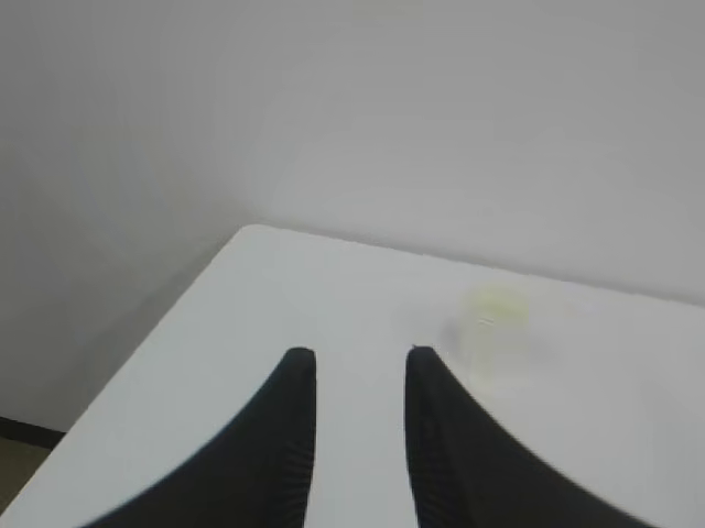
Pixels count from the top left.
The offset in depth of pixel (7, 261) relative to pixel (62, 24) is 28.9 cm.
The offset in depth of pixel (82, 337) relative to the paper cup at (498, 334) is 40.5 cm.
The offset in depth of pixel (563, 18) relative to pixel (605, 487) is 11.1 cm.
